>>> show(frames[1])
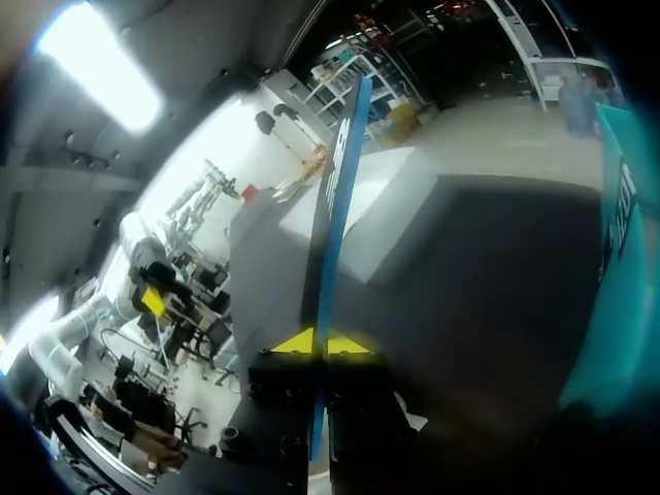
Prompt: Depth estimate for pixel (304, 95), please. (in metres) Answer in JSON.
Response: {"result_m": 4.21}

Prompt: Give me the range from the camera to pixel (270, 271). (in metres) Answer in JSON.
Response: {"result_m": 0.76}

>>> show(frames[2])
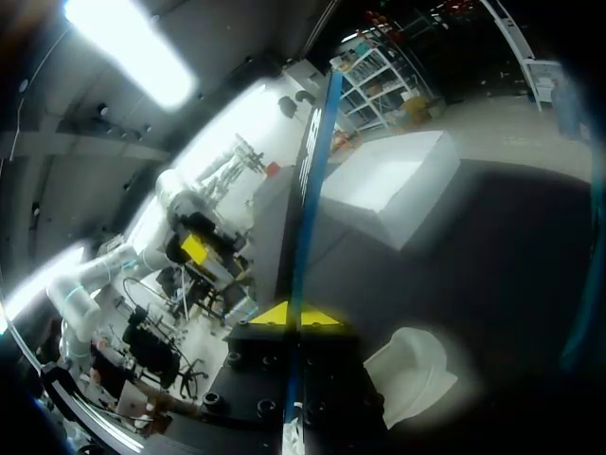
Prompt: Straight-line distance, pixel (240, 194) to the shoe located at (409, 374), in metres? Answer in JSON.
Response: {"result_m": 4.40}

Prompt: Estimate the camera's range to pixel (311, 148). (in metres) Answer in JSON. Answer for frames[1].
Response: {"result_m": 4.61}

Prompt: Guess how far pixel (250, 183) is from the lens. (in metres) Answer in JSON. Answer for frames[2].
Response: {"result_m": 4.24}

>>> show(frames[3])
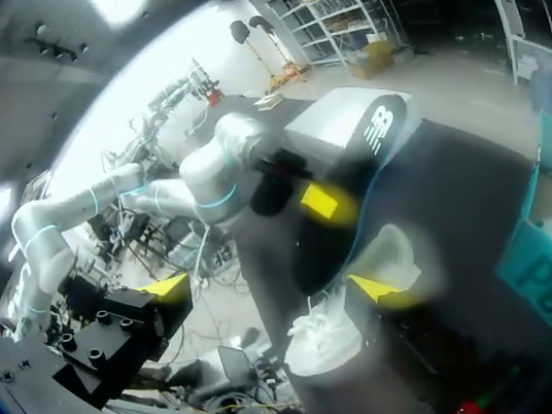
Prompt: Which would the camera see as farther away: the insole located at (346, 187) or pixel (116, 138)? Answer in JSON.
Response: {"result": "pixel (116, 138)"}

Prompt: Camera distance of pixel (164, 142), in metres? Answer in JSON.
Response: {"result_m": 3.77}

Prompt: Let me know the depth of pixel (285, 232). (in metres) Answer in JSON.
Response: {"result_m": 0.58}

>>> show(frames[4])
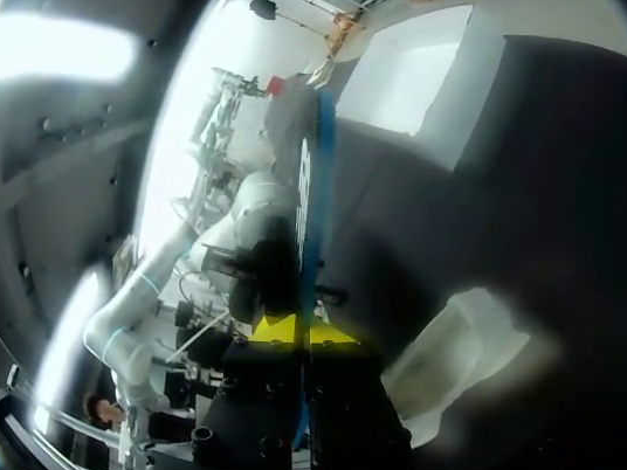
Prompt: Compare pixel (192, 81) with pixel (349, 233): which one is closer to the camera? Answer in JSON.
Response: {"result": "pixel (349, 233)"}

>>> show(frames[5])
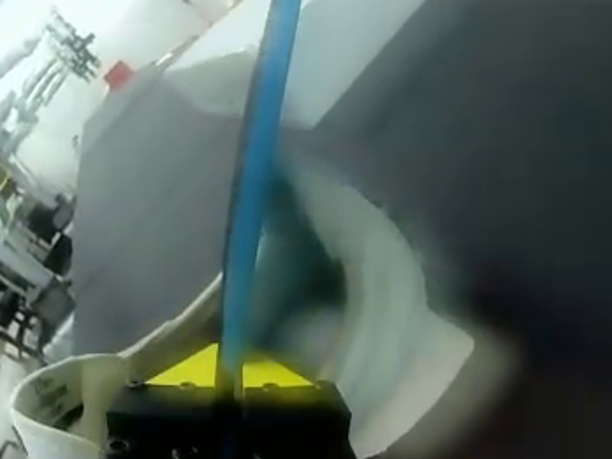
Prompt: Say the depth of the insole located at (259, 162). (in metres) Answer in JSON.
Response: {"result_m": 0.09}

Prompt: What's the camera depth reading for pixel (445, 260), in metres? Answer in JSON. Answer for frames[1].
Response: {"result_m": 0.30}

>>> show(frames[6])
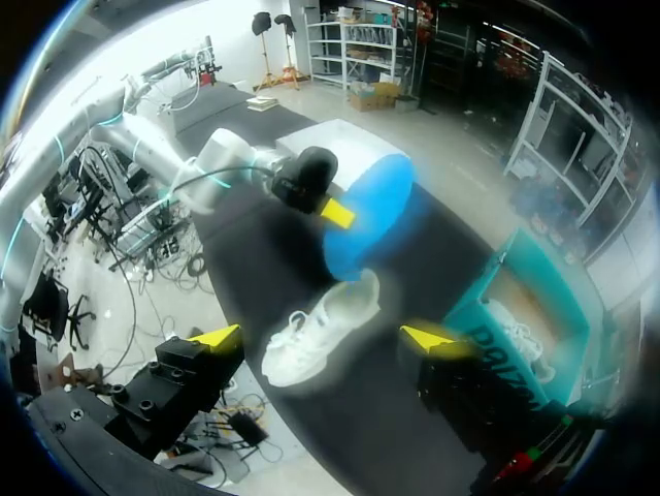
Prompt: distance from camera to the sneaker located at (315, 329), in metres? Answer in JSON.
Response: {"result_m": 0.33}

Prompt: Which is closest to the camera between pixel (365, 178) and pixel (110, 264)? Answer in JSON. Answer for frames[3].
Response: {"result": "pixel (365, 178)"}

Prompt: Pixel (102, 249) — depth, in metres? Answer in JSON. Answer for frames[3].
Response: {"result_m": 3.81}

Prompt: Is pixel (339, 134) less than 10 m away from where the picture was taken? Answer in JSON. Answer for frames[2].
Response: {"result": true}

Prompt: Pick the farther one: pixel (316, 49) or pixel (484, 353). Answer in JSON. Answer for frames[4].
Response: {"result": "pixel (316, 49)"}

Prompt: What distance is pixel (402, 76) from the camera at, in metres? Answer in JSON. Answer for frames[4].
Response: {"result_m": 0.49}

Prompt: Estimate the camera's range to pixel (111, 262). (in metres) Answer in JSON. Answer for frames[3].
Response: {"result_m": 4.11}

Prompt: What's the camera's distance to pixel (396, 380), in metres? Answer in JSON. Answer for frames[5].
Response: {"result_m": 0.15}

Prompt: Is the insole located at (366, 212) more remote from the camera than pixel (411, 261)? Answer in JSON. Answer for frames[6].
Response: {"result": false}

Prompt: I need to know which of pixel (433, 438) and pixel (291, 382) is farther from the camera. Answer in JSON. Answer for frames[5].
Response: {"result": "pixel (433, 438)"}

